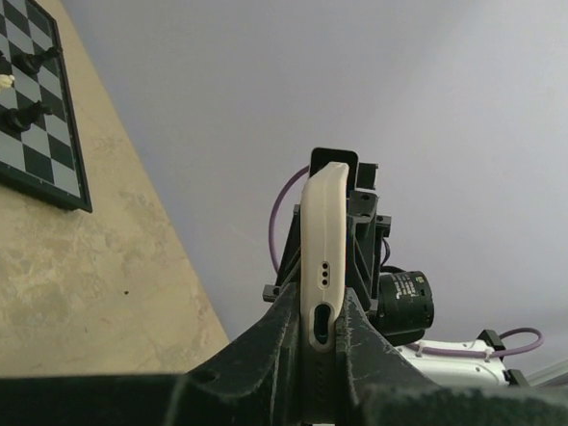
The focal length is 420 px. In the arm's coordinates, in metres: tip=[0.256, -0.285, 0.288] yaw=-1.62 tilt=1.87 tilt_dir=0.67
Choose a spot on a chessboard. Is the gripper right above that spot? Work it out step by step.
Chessboard: at (29, 160)
Spot straight below the gripper: left of the picture
Error right in the picture ≈ -0.195 m, after correcting for the viewing angle (in raw pixels, the point is right of the landing spot)
Error up in the picture ≈ 0.276 m
Picture right, in the arm's axes = (cos(yaw), sin(yaw)) = (cos(-1.62), sin(-1.62)) = (-0.049, -0.999)
Picture up, in the arm's axes = (-sin(yaw), cos(yaw)) = (0.999, -0.049)
Move = error right · picture right + error up · picture up = -0.195 · (-0.049, -0.999) + 0.276 · (0.999, -0.049) = (0.285, 0.181) m
New position = tip + move = (0.256, -0.285) + (0.285, 0.181) = (0.541, -0.104) m
Distance to move = √(0.285² + 0.181²) = 0.338 m
Lined up (within 0.02 m)? 0.338 ≥ 0.02, so no
